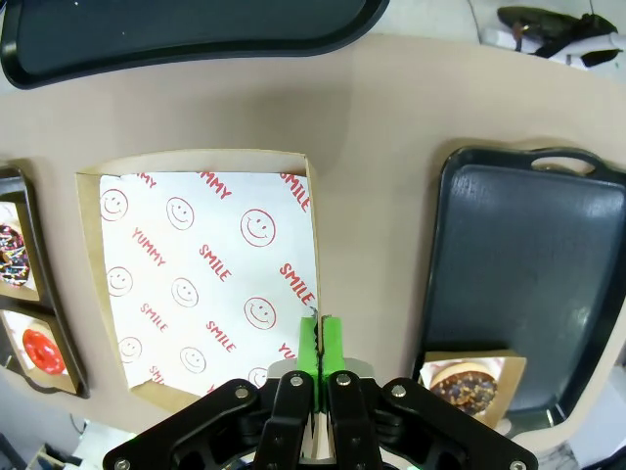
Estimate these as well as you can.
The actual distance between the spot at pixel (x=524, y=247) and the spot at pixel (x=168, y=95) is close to 39.9 centimeters.
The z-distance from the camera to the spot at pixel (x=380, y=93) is 29.1 centimeters.
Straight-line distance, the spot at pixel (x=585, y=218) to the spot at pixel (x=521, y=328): 15.2 centimeters.
